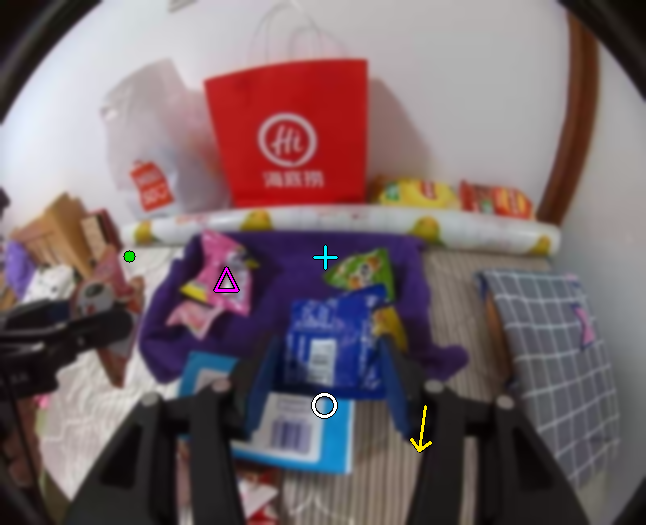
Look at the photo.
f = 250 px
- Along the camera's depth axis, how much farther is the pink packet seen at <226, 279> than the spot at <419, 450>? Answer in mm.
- Roughly 107 millimeters.
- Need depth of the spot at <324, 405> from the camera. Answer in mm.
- Roughly 172 millimeters.
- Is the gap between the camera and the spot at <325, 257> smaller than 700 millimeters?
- Yes.
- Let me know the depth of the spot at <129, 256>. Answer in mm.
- Roughly 396 millimeters.
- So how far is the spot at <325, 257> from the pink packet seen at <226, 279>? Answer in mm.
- Roughly 140 millimeters.
